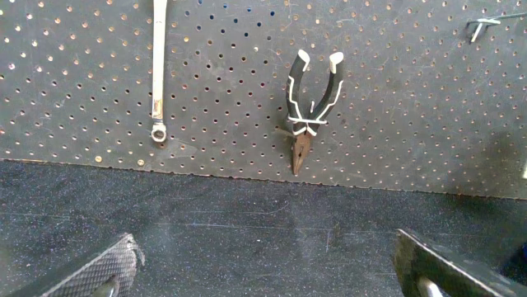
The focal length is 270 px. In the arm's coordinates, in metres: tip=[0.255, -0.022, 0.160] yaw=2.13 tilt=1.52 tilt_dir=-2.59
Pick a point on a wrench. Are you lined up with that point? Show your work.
Wrench: pixel (158, 67)
Where the gripper would land if lowered straight down: below the image
Gap right in the image ≈ -0.123 m
Gap up in the image ≈ 0.242 m
Image right, in the arm's axes = (cos(yaw), sin(yaw)) = (cos(2.13), sin(2.13)) = (-0.531, 0.848)
Image up, in the arm's axes = (-sin(yaw), cos(yaw)) = (-0.848, -0.531)
Move = gap right * image right + gap up * image up = -0.123 * (-0.531, 0.848) + 0.242 * (-0.848, -0.531) = (-0.140, -0.233) m
New position = tip + move = (0.255, -0.022) + (-0.140, -0.233) = (0.115, -0.255) m
Distance to move = sqrt((-0.140)^2 + (-0.233)^2) = 0.272 m
Lined up (within 0.02 m)? 0.272 >= 0.02, so no
